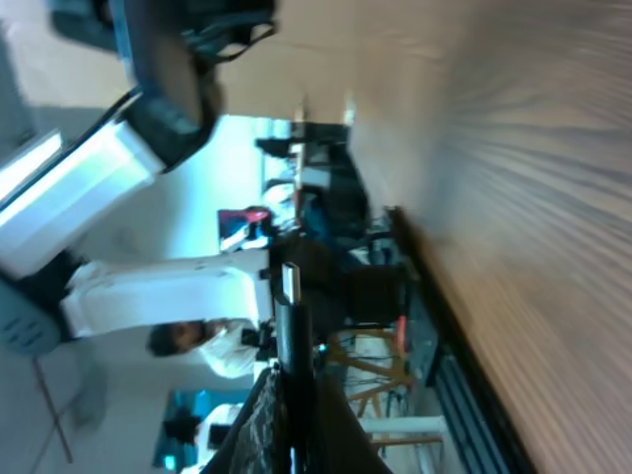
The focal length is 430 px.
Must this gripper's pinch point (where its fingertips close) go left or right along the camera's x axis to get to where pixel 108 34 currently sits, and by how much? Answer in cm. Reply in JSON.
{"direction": "left", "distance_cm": 14.1}

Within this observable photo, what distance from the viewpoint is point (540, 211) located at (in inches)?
10.99

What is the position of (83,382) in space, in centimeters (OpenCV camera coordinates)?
(-210.8, 132.0, 382.3)

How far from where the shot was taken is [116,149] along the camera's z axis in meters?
0.34

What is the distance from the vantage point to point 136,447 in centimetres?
369.5

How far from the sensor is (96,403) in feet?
12.45

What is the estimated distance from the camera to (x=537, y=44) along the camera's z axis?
0.948 feet

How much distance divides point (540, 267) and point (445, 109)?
0.22 m

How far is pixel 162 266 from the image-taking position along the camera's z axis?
42.5 centimetres

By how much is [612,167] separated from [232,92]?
0.79 m

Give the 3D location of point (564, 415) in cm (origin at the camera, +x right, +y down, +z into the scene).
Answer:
(14.3, 10.3, 24.7)

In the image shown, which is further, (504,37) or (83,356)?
(83,356)

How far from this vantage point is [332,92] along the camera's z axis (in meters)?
0.91

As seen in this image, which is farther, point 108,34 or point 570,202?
point 108,34

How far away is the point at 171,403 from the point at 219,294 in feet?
12.08

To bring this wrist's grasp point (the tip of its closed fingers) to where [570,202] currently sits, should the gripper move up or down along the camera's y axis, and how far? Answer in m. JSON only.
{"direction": "up", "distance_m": 0.055}

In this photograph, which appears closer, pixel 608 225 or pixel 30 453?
pixel 608 225

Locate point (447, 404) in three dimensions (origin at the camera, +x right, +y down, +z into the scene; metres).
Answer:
(0.114, 0.146, 0.372)

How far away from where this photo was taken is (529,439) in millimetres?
277

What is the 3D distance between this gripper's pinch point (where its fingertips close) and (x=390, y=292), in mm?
355

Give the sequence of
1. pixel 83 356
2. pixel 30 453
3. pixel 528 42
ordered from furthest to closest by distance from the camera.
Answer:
pixel 83 356
pixel 30 453
pixel 528 42

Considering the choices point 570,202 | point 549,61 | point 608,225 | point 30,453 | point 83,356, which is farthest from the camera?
point 83,356

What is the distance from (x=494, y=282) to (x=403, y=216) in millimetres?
237

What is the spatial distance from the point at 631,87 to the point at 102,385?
14.544 feet

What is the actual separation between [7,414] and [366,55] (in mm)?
3513

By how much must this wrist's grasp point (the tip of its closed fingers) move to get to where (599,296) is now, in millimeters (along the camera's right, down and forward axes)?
(151, -3, 131)

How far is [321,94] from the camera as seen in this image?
0.91 metres
